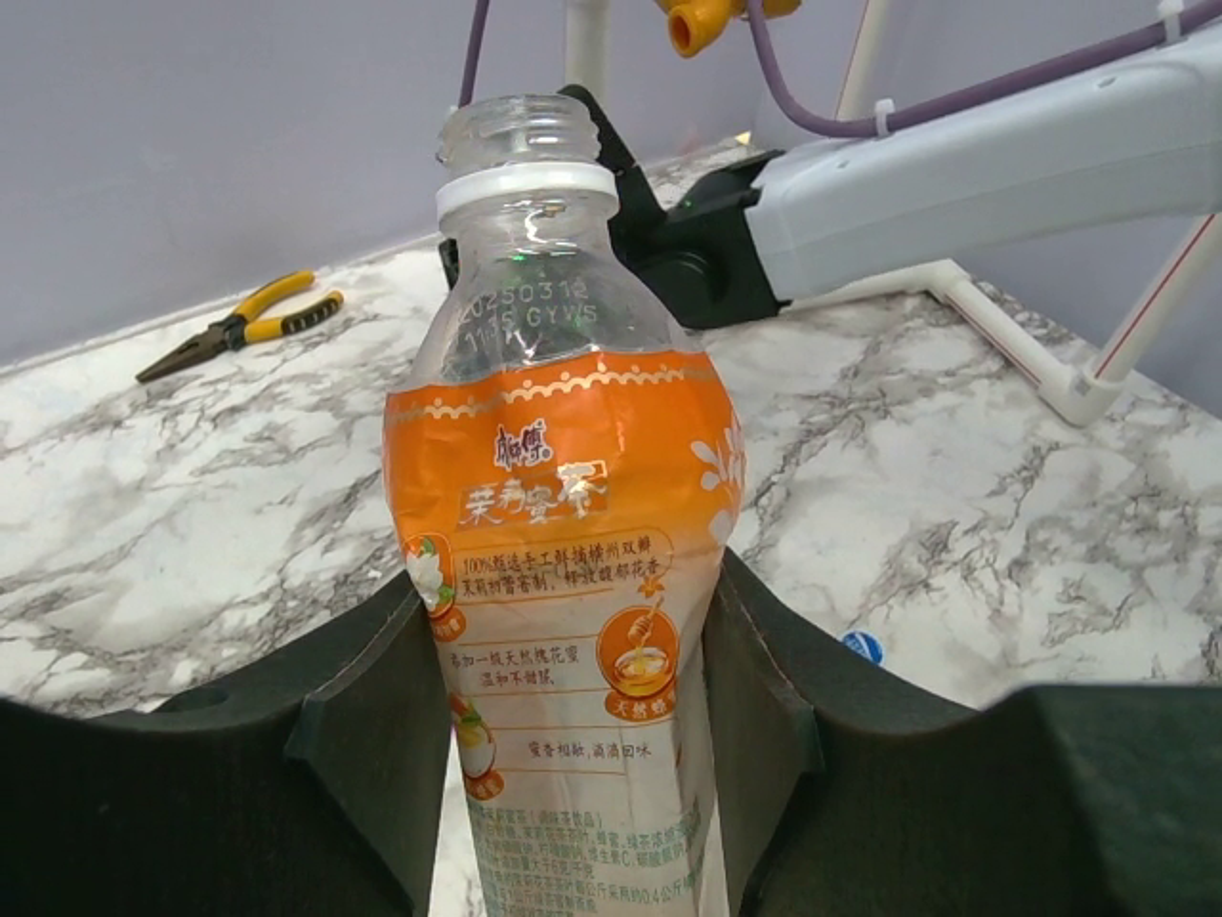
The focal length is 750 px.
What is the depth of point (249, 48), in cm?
53.0
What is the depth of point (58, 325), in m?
0.562
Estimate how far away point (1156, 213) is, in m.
0.268
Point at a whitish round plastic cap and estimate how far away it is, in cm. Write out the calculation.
Location: (520, 176)
Endpoints: (437, 195), (612, 175)
Size in pixels = √((612 − 437)² + (195 − 175)²) = 176 px
Real size ≈ 2.9 cm
Distance = focal length × real size / size in pixels = 750 × 2.9 / 176 = 12.4 cm
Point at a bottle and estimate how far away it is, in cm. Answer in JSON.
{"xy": [562, 467], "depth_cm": 10.3}
